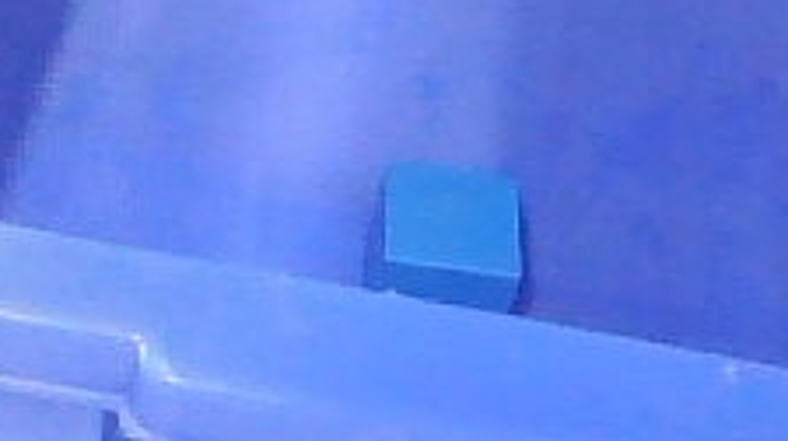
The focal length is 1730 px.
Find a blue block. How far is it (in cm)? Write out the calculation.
Location: (446, 243)
Endpoints: (380, 221), (521, 246)
Span in pixels = √((521 − 380)² + (246 − 221)²) = 143 px
Physical span ≈ 3.5 cm
Depth = focal length × physical span ÷ span in pixels = 1730 × 3.5 ÷ 143 = 42.3 cm
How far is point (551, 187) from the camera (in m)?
0.504
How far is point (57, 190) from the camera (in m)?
0.472
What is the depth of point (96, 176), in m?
0.478
